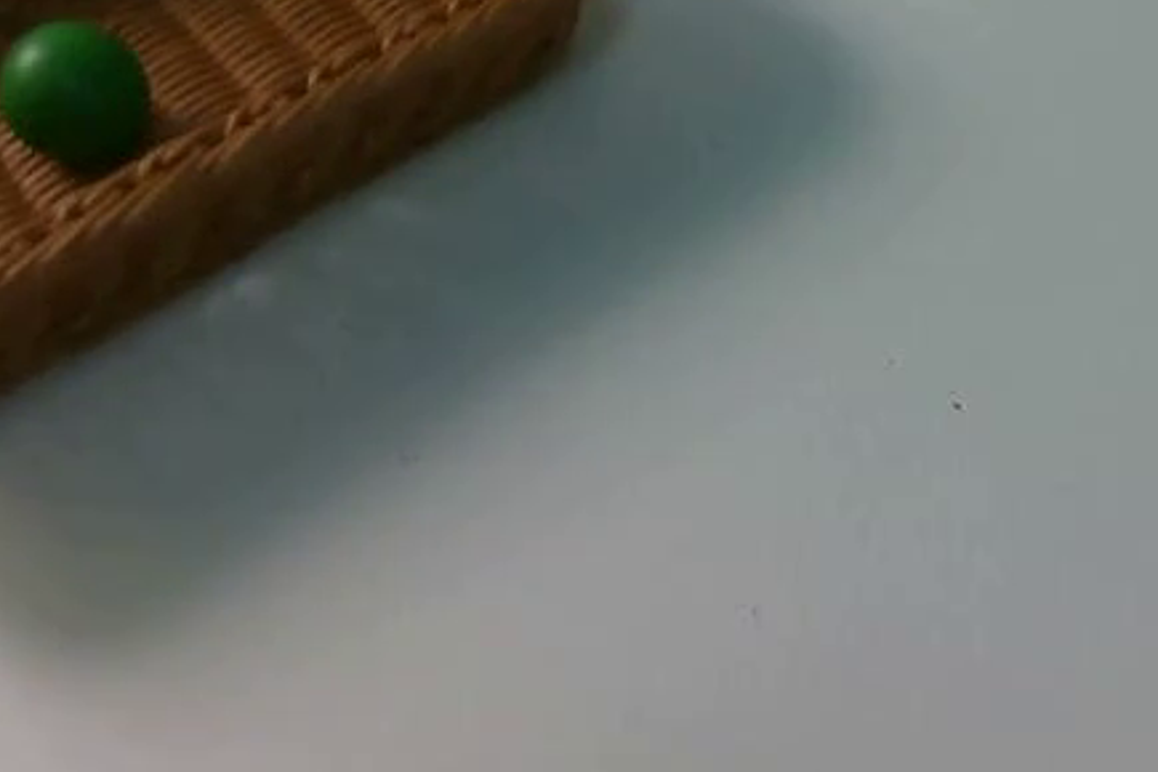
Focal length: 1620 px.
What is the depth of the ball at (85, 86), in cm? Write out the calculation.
True size ~ 4.3 cm
Edge pixels: (32, 151), (124, 41)
Apparent size = sqrt((124 - 32)**2 + (151 - 41)**2) = 143 px
Distance = focal length * true size / apparent size = 1620 * 4.3 / 143 = 48.7 cm
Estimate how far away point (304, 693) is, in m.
0.40
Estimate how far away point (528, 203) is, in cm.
50.4
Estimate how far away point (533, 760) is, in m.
0.39
